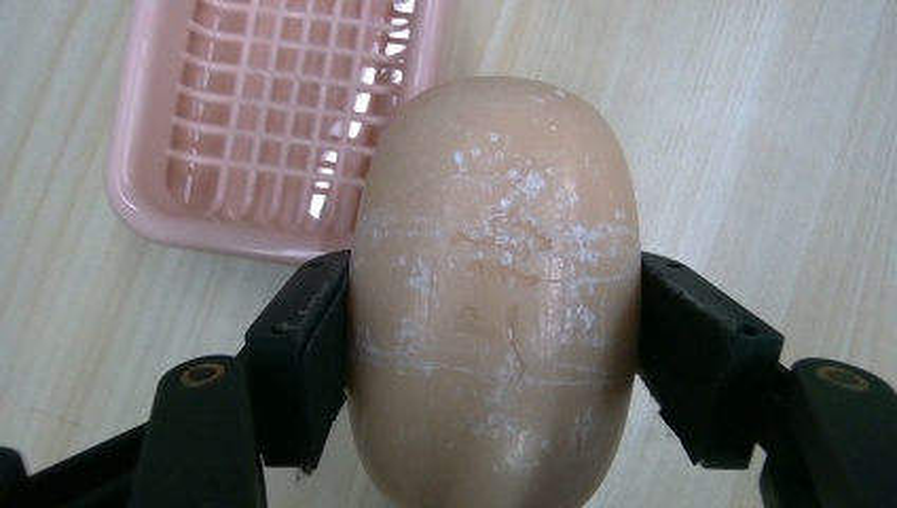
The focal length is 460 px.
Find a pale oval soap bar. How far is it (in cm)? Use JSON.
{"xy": [496, 252], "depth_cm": 7.3}
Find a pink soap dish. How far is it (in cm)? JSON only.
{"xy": [265, 81], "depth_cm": 14.5}
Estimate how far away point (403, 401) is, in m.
0.075
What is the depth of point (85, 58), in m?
0.157
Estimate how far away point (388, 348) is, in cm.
7.6
